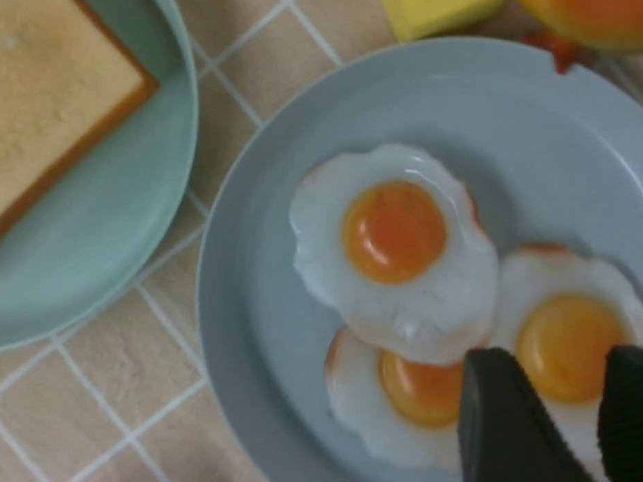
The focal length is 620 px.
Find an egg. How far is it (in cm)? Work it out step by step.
Location: (394, 250)
Edge pixels: (312, 171), (490, 330)
Apparent span = sqrt((490 - 312)^2 + (330 - 171)^2) = 239 px
True span: about 9.0 cm
Depth = focal length * true span / apparent span = 620 * 9.0 / 239 = 23.3 cm
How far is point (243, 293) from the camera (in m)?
0.25
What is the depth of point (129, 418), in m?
0.25
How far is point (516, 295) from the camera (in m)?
0.23
